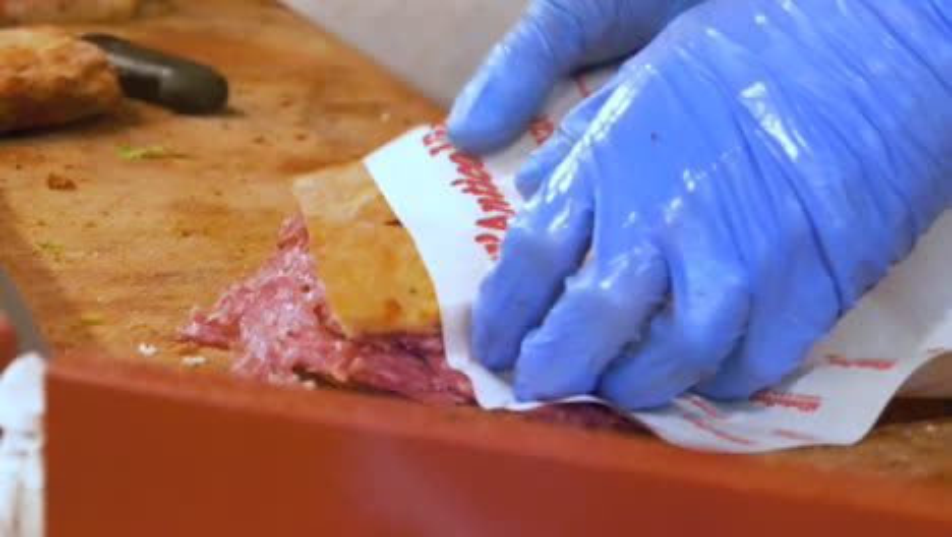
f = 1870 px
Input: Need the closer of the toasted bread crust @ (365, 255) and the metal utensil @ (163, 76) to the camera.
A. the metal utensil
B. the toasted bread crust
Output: B.
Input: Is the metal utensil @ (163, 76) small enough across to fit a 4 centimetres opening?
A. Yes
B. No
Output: A.
